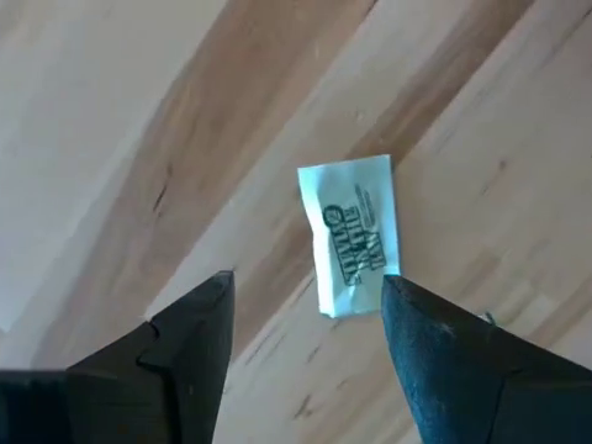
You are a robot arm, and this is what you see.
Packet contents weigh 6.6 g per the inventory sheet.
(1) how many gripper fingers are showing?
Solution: Two
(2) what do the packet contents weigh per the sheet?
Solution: 6.6 g
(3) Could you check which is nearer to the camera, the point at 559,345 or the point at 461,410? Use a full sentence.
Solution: For the point at 559,345 versus the point at 461,410, closer to the camera is the point at 461,410.
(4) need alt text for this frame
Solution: A pale printed packet lies on a wood-grain surface just ahead of a dark two-finger gripper.
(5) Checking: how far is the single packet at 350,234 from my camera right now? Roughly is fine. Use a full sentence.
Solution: The estimated depth of the single packet at 350,234 from the camera is 16 centimetres.
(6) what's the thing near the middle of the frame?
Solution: A small pale packet with dark printing
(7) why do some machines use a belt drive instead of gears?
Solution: Belts run quieter, need no lubrication and can span a longer gap between shafts.
